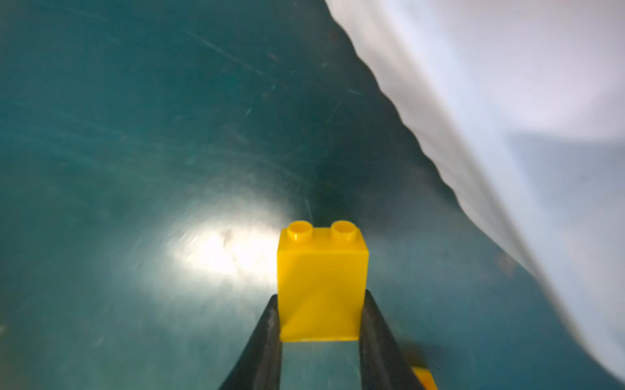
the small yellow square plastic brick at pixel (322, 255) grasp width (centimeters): 3.2
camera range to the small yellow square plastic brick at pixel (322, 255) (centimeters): 7.8
